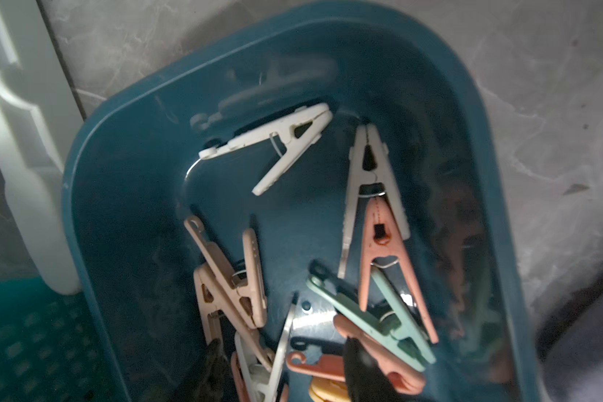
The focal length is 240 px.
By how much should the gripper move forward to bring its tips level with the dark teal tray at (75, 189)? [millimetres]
36 millimetres in the pointing direction.
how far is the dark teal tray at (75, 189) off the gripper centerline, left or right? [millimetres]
88 millimetres left to line up with the dark teal tray at (75, 189).
